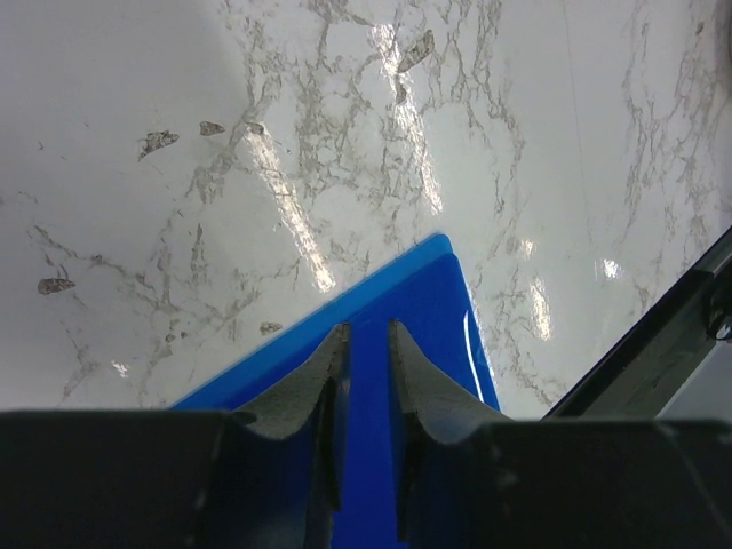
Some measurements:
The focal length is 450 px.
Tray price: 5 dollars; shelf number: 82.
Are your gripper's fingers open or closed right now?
They are open, with a gap between the two fingertips.
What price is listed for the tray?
The tray is listed at 5 dollars.
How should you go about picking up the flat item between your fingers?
Grip it by a raised edge or rim and lift it slowly so it stays level.
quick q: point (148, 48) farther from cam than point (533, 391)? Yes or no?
No
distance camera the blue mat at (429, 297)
Approx. 10.1 inches
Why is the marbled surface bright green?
It isn't green; it's white with grey veins.
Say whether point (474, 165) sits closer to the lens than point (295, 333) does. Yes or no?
No
